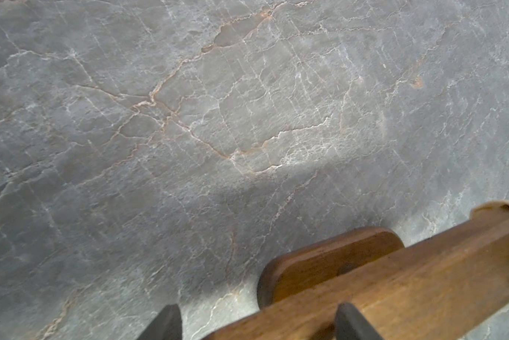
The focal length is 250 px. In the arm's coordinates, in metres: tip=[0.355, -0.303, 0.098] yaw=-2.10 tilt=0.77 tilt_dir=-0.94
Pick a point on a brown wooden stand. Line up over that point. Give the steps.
Brown wooden stand: pixel (427, 291)
Spot straight below the gripper: (254, 319)
Error right in the picture ≈ 0.083 m
Error up in the picture ≈ 0.005 m
Picture right, in the arm's axes = (cos(yaw), sin(yaw)) = (cos(-2.10), sin(-2.10)) = (-0.505, -0.863)
Picture up, in the arm's axes = (-sin(yaw), cos(yaw)) = (0.863, -0.505)
Move = error right × picture right + error up × picture up = 0.083 × (-0.505, -0.863) + 0.005 × (0.863, -0.505) = (-0.038, -0.074) m
New position = tip + move = (0.355, -0.303) + (-0.038, -0.074) = (0.317, -0.377) m
Length of the move = √((-0.038)² + (-0.074)²) = 0.083 m
Lined up to begin with (within 0.02 m)? 0.083 ≥ 0.02, so no
